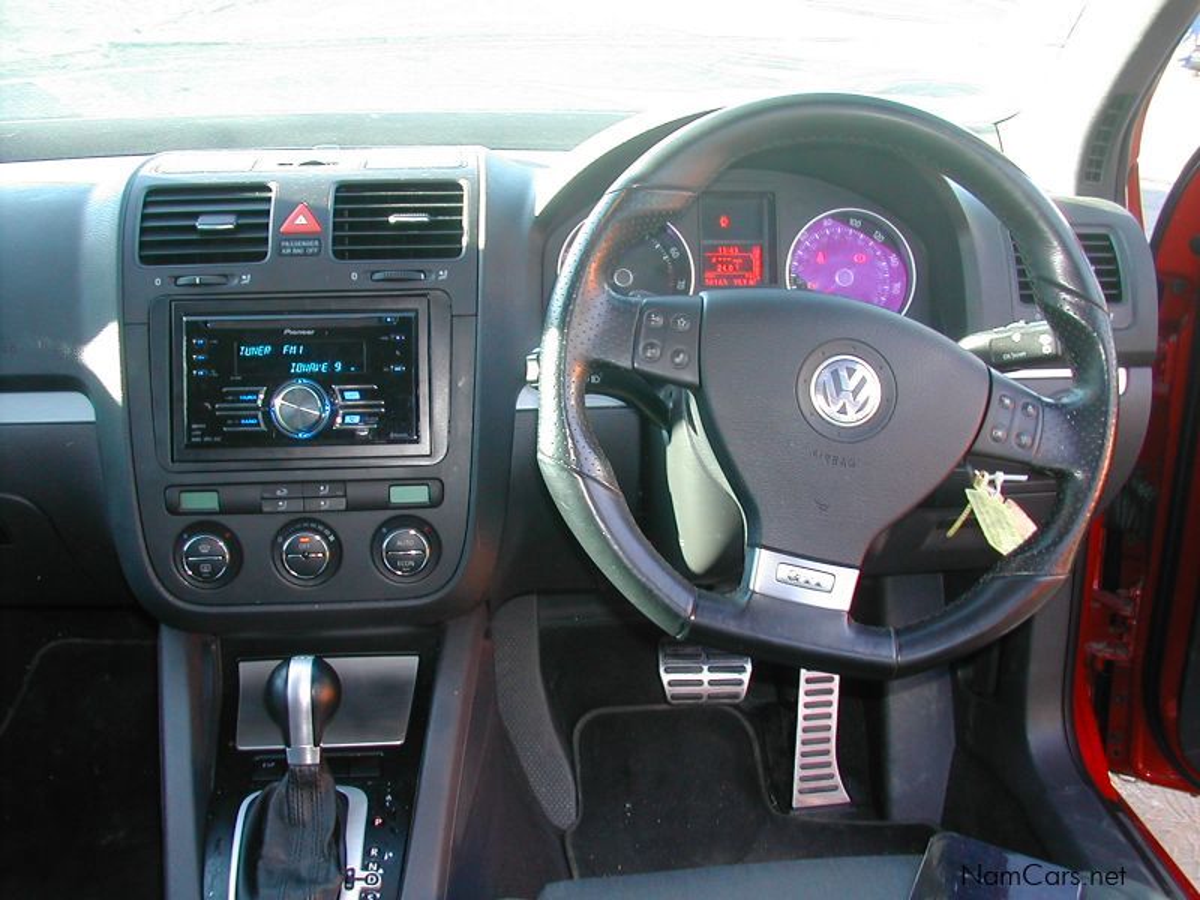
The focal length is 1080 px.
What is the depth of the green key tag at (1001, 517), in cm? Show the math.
Edges: (967, 488), (1016, 549)
Physical size ≈ 9.1 cm
Size in the image = √((1016 - 967)² + (549 - 488)²) = 78 px
Depth = focal length · physical size / size in the image = 1080 · 9.1 / 78 = 126.0 cm
